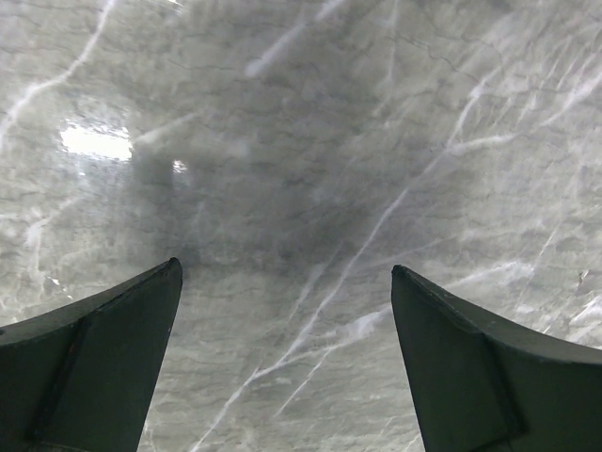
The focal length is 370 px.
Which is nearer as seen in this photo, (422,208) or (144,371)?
(144,371)

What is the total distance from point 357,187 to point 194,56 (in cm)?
7.7

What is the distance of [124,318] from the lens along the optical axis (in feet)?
0.335

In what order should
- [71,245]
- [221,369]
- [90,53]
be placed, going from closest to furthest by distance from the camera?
1. [90,53]
2. [71,245]
3. [221,369]

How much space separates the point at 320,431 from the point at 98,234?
176 mm

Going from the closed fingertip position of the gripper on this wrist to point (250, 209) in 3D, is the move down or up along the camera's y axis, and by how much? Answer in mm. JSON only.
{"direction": "up", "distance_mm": 25}

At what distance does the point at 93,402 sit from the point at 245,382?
11.8 centimetres

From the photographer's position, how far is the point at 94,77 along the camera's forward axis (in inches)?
4.64

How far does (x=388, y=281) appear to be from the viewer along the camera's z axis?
177 mm

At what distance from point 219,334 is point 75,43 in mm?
130

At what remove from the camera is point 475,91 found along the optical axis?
13.9cm

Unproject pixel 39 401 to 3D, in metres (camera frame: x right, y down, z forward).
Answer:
(-0.050, 0.033, 0.070)

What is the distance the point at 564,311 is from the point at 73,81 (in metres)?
0.259

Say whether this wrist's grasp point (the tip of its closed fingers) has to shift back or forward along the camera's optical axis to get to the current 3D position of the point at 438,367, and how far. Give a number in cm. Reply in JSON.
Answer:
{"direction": "back", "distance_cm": 5.1}

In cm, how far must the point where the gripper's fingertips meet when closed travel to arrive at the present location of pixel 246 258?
2.0

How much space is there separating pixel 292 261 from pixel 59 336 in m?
0.100

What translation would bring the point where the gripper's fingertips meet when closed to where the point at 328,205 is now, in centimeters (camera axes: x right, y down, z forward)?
(1.8, -2.7, 0.3)

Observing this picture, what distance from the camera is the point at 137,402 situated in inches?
4.39

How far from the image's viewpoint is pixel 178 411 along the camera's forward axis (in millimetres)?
200

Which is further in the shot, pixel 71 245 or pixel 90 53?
pixel 71 245

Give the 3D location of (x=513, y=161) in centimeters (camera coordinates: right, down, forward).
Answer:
(9.1, -2.8, 15.6)

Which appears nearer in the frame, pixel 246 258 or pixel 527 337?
pixel 527 337

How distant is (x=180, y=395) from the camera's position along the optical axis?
19.4 centimetres

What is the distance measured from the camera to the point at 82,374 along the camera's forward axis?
8.3cm

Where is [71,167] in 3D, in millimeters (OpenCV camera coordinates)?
(-81, -22, 130)

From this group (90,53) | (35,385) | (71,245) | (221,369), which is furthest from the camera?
(221,369)

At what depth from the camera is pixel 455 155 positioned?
0.493ft
